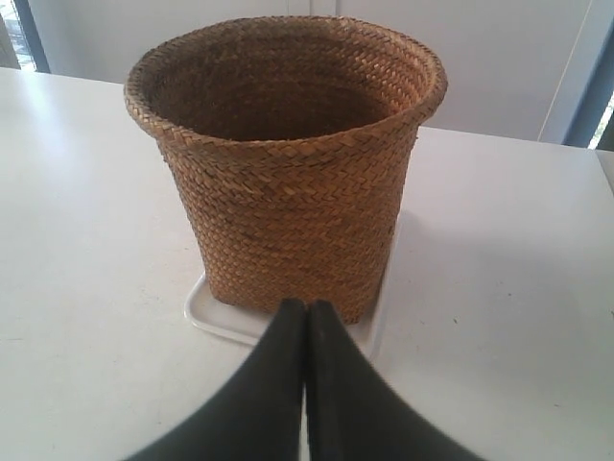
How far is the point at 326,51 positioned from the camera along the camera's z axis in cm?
49.5

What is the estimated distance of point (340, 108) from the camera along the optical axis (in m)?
0.519

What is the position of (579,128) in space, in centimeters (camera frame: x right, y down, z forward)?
(57.0, -17.0, 99.3)

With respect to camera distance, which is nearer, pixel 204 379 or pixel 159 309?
pixel 204 379

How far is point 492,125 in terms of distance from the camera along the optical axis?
104.7cm

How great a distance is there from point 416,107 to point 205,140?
14.5 centimetres

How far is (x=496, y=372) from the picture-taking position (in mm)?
435

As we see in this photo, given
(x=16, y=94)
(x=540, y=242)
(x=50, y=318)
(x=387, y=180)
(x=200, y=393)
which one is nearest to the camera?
(x=387, y=180)

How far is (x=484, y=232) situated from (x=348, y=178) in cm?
31.0

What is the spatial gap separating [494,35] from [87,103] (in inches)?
30.87

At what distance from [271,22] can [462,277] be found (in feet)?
1.125

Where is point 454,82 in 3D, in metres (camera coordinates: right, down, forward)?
(0.318, -0.274, 1.017)

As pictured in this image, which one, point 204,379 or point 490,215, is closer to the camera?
point 204,379

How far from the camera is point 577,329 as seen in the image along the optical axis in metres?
0.473

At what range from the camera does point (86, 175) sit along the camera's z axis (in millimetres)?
685

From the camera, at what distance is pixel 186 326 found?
0.477 meters

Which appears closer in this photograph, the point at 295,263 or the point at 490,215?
the point at 295,263

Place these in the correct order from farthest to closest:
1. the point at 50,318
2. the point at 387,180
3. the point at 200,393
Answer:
the point at 50,318
the point at 200,393
the point at 387,180

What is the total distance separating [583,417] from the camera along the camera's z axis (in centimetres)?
40.1

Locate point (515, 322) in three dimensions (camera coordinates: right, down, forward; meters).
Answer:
(0.211, 0.113, 0.479)

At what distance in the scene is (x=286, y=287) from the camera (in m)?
0.426

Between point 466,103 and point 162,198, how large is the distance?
70.6cm

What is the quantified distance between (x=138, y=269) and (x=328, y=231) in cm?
26.6
